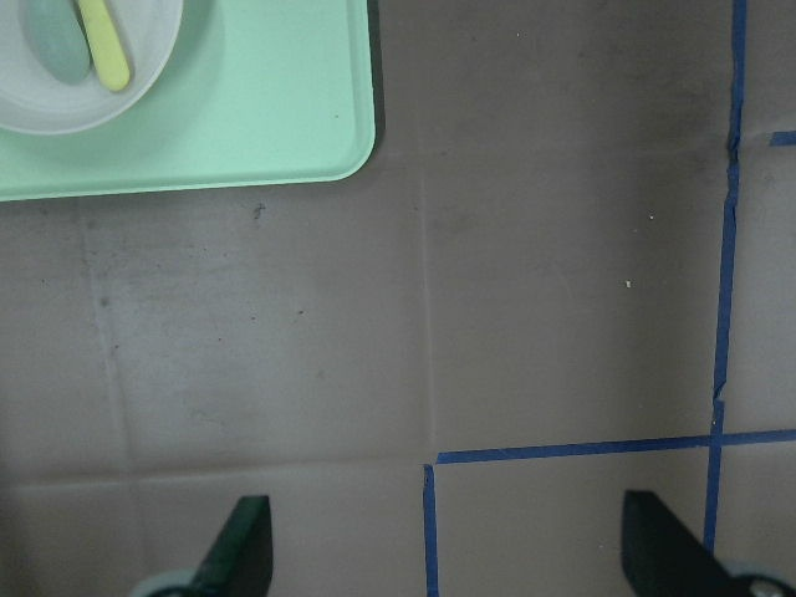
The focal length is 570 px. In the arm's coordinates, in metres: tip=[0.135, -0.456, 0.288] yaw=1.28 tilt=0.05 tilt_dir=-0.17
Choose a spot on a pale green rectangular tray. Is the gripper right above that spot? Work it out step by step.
Pale green rectangular tray: pixel (261, 100)
Going straight down, the gripper lands at: (415, 319)
Offset right in the image ≈ -0.109 m
Offset up in the image ≈ 0.164 m
Image right, in the arm's axes = (cos(yaw), sin(yaw)) = (cos(1.28), sin(1.28)) = (0.287, 0.958)
Image up, in the arm's axes = (-sin(yaw), cos(yaw)) = (-0.958, 0.287)
Move = offset right · image right + offset up · image up = -0.109 · (0.287, 0.958) + 0.164 · (-0.958, 0.287) = (-0.188, -0.057) m
Target = tip + move = (0.135, -0.456) + (-0.188, -0.057) = (-0.053, -0.513) m
Length of the move = √((-0.188)² + (-0.057)²) = 0.196 m
Lined up (within 0.02 m)? 0.196 ≥ 0.02, so no
